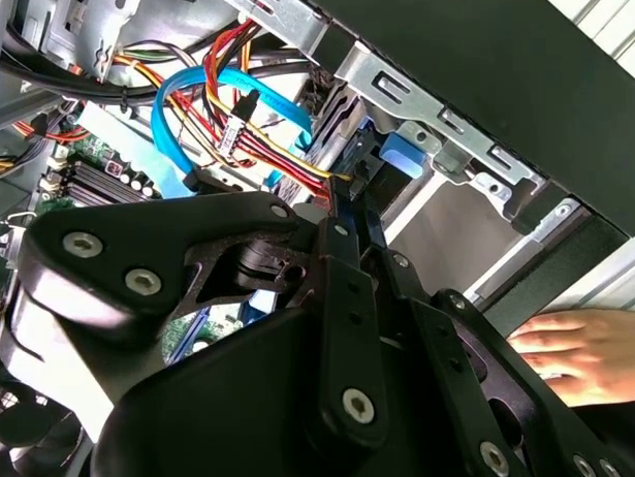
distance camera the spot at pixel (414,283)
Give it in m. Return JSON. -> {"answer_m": 0.121}
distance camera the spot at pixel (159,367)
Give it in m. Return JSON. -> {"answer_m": 0.072}
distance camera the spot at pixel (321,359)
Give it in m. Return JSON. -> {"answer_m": 0.071}
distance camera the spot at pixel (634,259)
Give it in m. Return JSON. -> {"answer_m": 0.362}
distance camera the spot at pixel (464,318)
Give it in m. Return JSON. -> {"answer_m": 0.113}
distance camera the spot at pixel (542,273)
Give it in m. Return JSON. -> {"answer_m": 0.156}
